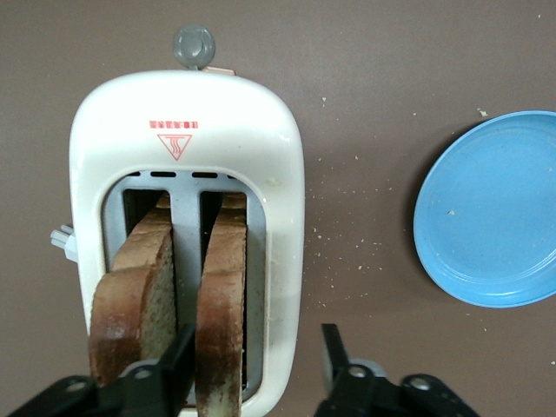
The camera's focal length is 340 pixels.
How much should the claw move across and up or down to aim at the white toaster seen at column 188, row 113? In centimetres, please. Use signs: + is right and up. -3.5, +11.0
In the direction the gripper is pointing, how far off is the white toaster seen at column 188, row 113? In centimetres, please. 1.1
